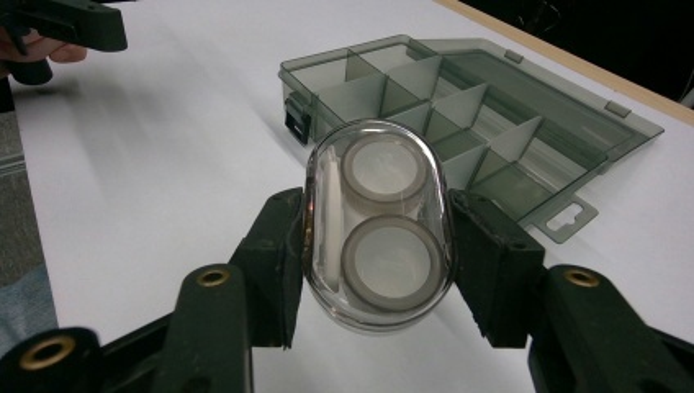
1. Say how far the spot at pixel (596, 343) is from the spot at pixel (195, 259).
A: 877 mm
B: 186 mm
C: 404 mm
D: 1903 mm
B
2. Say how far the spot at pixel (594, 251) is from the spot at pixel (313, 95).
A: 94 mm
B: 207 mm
B
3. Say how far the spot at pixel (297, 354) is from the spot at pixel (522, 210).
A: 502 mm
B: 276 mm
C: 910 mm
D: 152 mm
D
